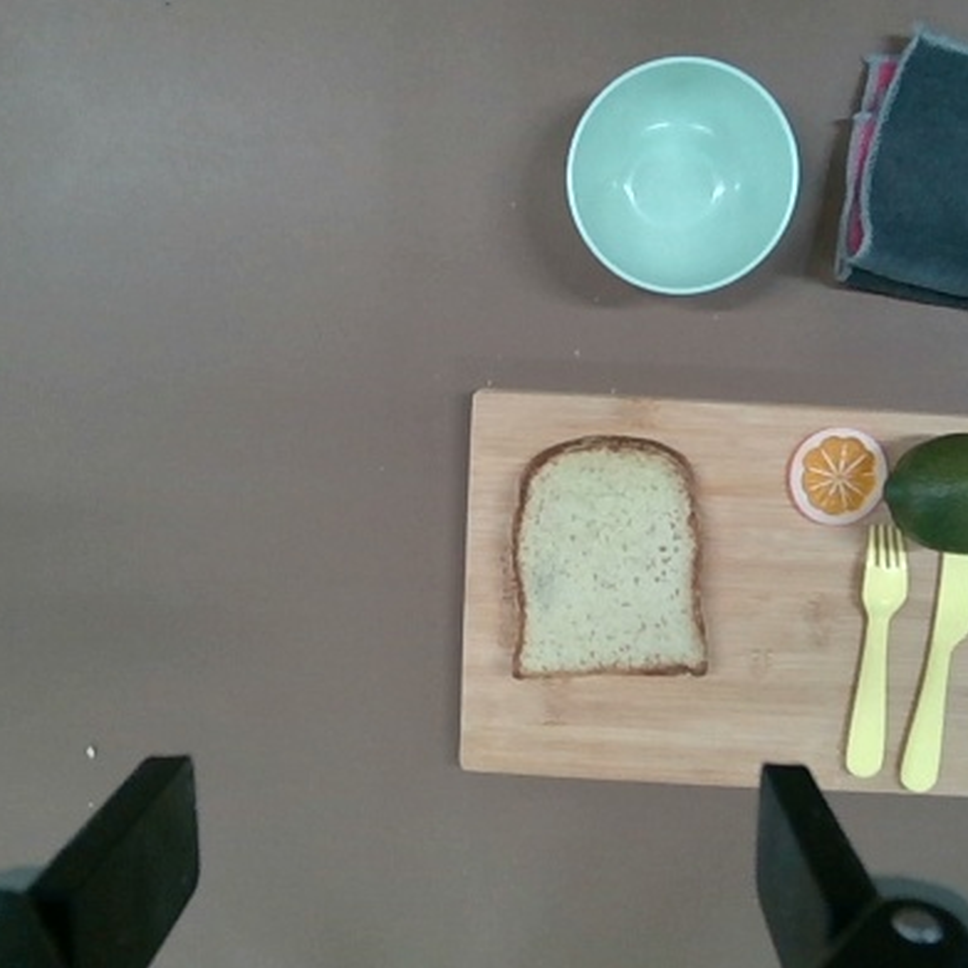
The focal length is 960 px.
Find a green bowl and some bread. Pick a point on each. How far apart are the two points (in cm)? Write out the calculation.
Green bowl: pixel (682, 179), depth: about 53.5 cm
Bread: pixel (605, 518), depth: about 56.7 cm
Gap across the image: about 19.6 cm
Depth gap = 56.7 - 53.5 = 3.2 cm
Distance = sqrt(gap across the image^2 + depth gap^2) = sqrt(19.6^2 + 3.2^2) = 19.9 cm
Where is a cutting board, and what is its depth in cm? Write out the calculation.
Pixel: (781, 575)
Opposite edges: (736, 786), (754, 405)
Span in the image = sqrt((754 - 736)^2 + (786 - 405)^2) = 381 px
Actual span: about 24.0 cm
Distance = focal length * actual span / span in the image = 960 * 24.0 / 381 = 60.5 cm
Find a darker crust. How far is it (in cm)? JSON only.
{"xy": [617, 444], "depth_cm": 56.0}
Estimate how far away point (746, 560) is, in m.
0.57
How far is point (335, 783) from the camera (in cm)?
61.2
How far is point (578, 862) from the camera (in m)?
0.62
